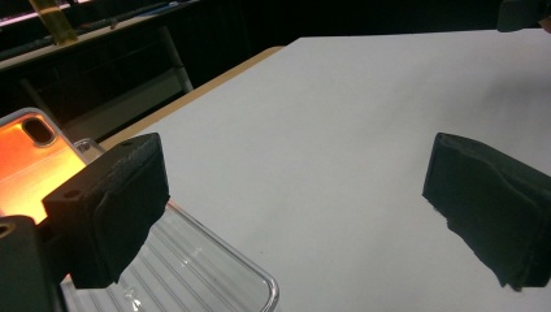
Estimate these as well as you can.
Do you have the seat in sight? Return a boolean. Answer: False
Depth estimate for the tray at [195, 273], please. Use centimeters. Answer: 20.5
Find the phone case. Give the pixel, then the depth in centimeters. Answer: [33, 161], 24.0 centimetres
